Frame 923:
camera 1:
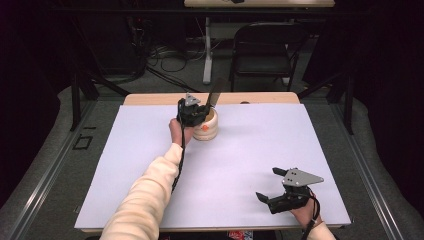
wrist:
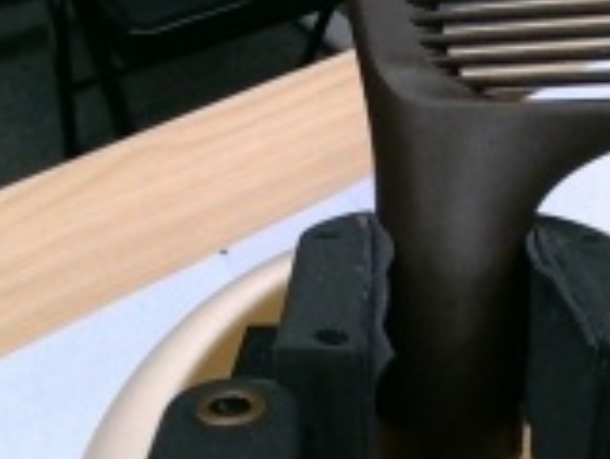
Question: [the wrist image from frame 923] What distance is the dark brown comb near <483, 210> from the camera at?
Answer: About 10 centimeters

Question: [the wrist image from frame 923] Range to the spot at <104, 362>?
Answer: About 23 centimeters

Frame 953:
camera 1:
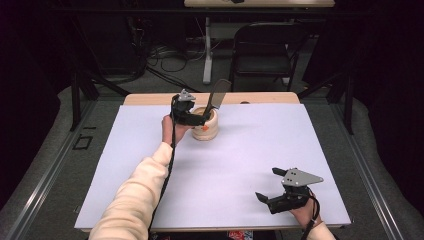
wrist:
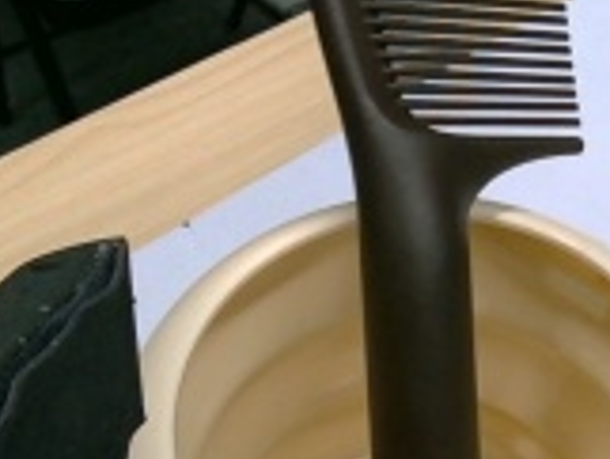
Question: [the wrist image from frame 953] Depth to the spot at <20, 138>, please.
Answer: About 134 centimeters

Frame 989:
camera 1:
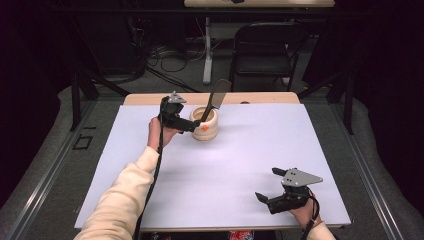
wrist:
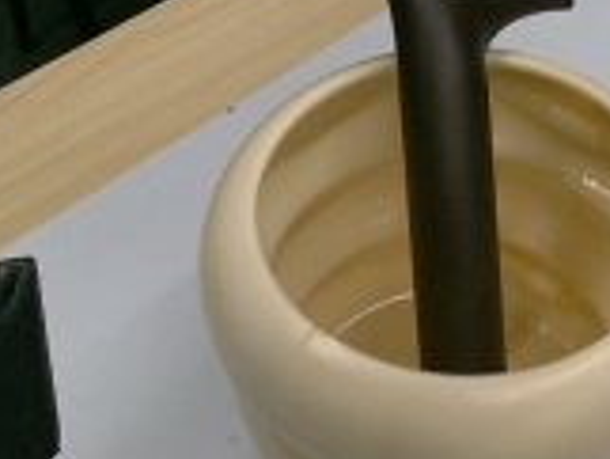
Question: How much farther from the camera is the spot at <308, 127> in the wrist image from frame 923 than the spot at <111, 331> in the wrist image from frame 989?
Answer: 7 centimeters

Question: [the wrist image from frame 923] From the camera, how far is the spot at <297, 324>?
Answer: About 8 centimeters

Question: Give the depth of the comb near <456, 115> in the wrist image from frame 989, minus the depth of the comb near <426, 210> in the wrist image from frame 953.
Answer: 6 centimeters

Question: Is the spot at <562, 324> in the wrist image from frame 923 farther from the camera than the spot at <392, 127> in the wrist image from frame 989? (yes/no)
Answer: No

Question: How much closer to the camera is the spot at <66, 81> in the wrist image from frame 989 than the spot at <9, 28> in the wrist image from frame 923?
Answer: 133 centimeters

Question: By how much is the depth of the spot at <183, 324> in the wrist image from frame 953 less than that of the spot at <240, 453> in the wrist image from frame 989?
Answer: 9 centimeters

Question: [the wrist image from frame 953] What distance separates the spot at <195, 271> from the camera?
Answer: About 27 centimeters

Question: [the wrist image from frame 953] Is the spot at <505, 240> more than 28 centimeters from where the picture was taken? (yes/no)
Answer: No

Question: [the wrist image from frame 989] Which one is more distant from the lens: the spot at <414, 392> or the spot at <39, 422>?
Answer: The spot at <414, 392>

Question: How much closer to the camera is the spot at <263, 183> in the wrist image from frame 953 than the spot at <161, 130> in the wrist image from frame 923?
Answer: 4 centimeters

